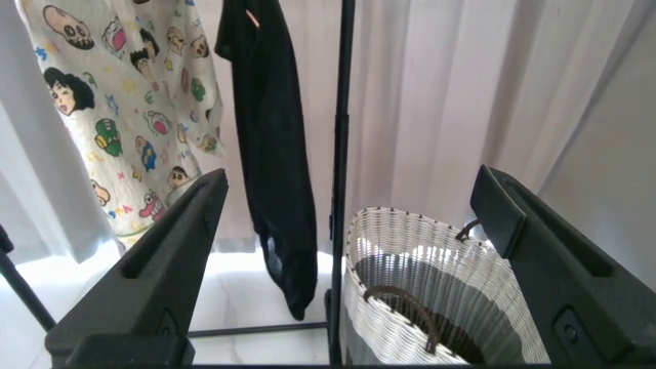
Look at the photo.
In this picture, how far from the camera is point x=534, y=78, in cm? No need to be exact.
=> Around 99 centimetres.
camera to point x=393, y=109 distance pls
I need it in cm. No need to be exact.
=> Around 101 centimetres.
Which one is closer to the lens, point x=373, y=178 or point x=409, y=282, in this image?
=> Point x=409, y=282.
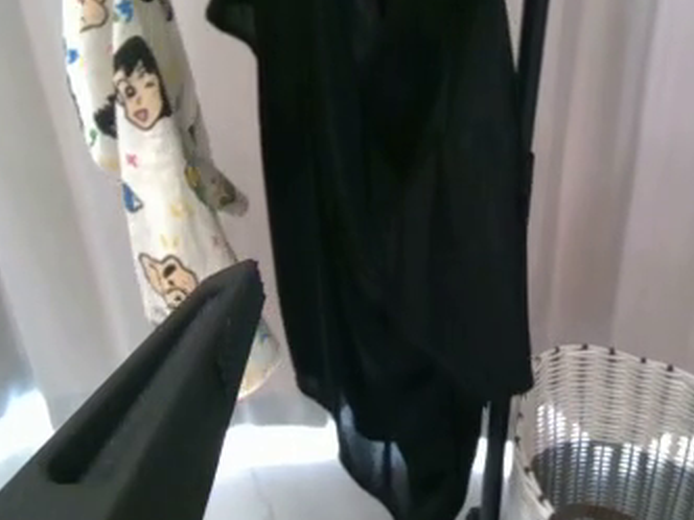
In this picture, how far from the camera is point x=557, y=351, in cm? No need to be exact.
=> Around 82 centimetres.
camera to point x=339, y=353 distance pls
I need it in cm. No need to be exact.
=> Around 68 centimetres.
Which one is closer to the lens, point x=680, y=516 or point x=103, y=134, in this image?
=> Point x=103, y=134.
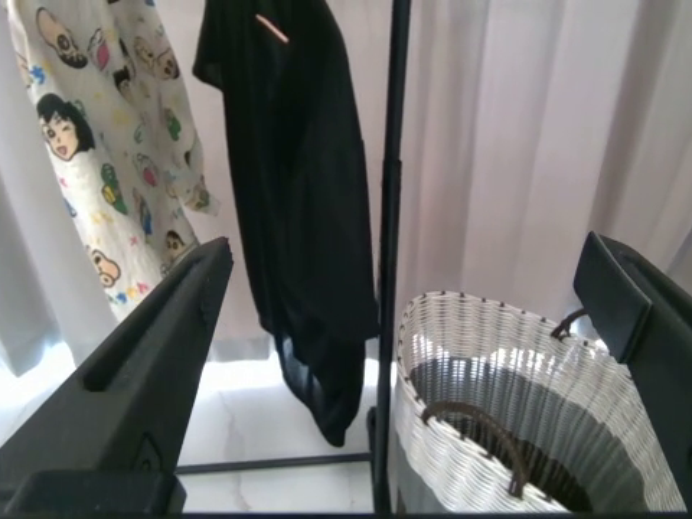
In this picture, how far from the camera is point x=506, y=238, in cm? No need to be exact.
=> Around 110 centimetres.
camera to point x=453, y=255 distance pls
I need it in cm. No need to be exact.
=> Around 114 centimetres.
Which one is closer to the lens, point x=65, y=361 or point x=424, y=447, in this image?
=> Point x=424, y=447.
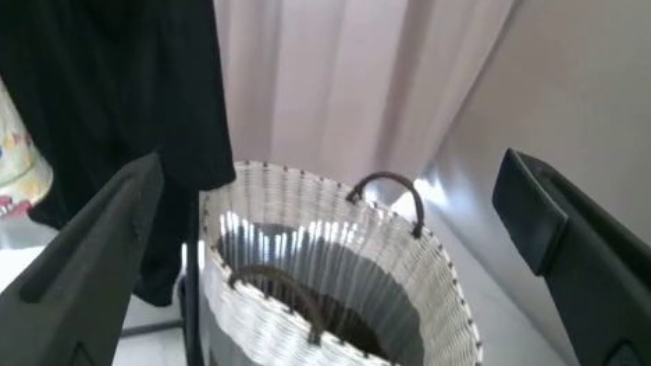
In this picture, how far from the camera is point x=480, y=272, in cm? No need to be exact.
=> Around 140 centimetres.
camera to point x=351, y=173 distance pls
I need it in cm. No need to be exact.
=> Around 129 centimetres.
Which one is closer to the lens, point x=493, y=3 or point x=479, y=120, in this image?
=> Point x=493, y=3.
